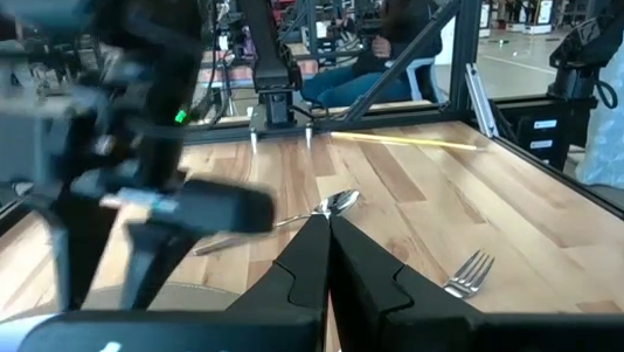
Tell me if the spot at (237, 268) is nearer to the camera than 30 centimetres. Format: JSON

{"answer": false}

